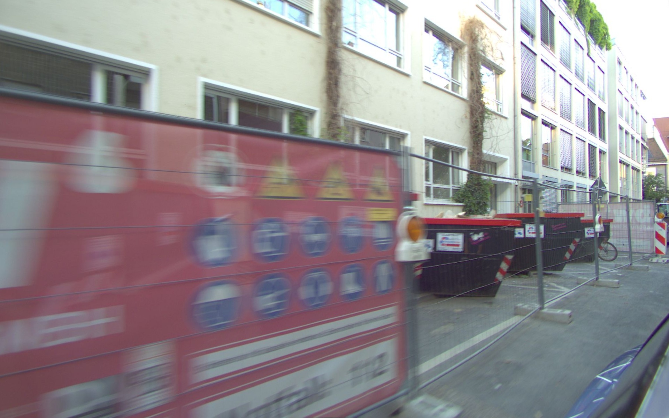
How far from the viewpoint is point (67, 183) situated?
1433 mm

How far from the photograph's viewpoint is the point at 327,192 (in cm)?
227

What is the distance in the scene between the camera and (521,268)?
353 inches

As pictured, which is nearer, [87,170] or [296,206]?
[87,170]

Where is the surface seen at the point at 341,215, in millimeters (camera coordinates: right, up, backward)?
(75, -66, -2257)

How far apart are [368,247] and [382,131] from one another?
13.6ft

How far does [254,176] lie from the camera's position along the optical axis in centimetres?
197

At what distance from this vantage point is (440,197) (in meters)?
14.2

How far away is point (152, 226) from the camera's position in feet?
5.19

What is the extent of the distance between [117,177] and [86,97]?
0.34 m

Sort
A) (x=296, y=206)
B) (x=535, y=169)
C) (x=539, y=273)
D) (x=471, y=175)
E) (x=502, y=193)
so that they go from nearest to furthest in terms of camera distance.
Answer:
1. (x=296, y=206)
2. (x=539, y=273)
3. (x=471, y=175)
4. (x=502, y=193)
5. (x=535, y=169)

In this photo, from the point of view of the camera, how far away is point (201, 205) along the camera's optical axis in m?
1.74

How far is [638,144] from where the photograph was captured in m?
37.2

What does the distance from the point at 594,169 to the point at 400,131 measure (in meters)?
22.2

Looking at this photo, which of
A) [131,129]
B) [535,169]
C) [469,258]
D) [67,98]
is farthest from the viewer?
[535,169]

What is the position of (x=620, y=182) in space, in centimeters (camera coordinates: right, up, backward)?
(2601, 191, -3095)

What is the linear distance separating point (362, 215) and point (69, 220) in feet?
5.35

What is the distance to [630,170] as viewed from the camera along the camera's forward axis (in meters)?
34.9

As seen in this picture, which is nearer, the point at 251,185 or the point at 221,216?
the point at 221,216

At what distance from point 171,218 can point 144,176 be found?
0.22 metres

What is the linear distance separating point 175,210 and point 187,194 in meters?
0.09

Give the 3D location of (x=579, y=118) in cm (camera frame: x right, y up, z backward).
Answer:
(1657, 554, -2293)
